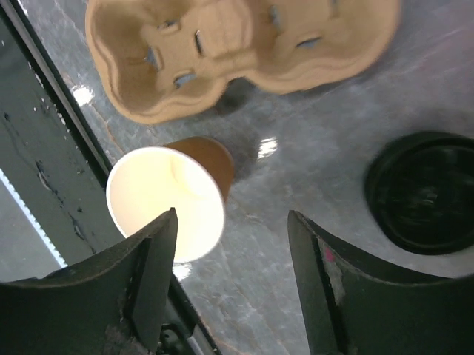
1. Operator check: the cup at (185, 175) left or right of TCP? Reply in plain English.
Relative to the end effector, the cup at (185, 175) falls on the left.
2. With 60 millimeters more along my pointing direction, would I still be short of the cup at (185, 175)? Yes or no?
yes
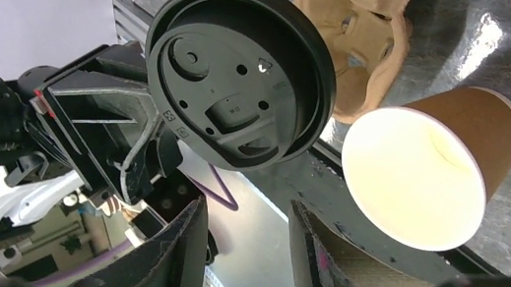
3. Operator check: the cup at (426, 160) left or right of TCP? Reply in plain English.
Relative to the end effector, the cup at (426, 160) falls on the right.
